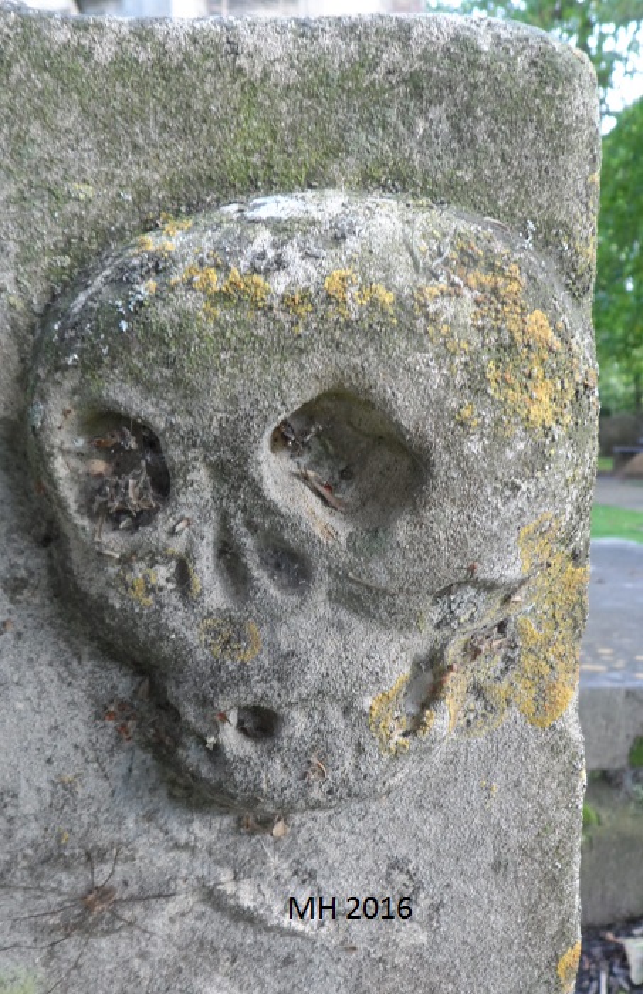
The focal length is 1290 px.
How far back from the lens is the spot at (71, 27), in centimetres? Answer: 46.7
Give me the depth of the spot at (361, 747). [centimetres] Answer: 49.5
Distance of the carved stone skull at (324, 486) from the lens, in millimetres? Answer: 484
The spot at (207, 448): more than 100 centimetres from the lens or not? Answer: No
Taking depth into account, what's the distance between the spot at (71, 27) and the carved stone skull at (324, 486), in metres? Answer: 0.191
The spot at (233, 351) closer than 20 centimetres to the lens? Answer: No
